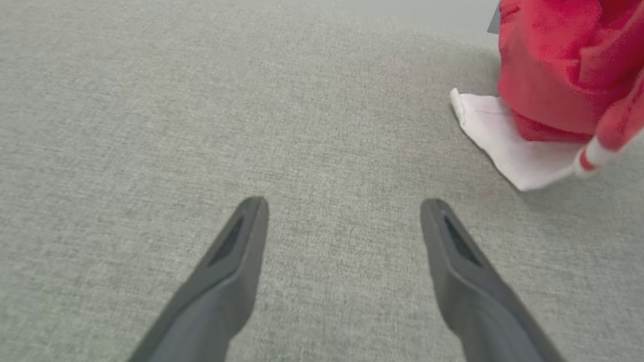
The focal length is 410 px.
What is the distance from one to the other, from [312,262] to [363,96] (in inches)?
4.72

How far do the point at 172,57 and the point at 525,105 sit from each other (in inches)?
7.89

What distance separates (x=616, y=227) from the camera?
18.2cm

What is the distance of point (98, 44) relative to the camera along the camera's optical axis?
256 mm

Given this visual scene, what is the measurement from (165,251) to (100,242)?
0.079 ft

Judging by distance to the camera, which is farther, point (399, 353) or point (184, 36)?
point (184, 36)

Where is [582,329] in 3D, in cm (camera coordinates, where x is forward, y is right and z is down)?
(14.4, 9.8, 5.6)

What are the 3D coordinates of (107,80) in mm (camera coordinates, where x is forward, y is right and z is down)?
(228, -115, -54)

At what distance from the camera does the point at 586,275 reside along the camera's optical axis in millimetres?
161

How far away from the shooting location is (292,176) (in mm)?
186

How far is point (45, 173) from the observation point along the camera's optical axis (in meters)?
0.176

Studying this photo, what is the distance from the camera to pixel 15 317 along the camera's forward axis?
13.4cm

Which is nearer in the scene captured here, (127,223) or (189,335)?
(189,335)

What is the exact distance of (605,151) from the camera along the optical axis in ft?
0.431

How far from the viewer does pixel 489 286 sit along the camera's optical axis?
0.235ft

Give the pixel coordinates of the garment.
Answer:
(592, 37)

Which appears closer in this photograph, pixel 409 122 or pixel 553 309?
pixel 553 309

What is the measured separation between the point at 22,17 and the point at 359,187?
0.837 feet
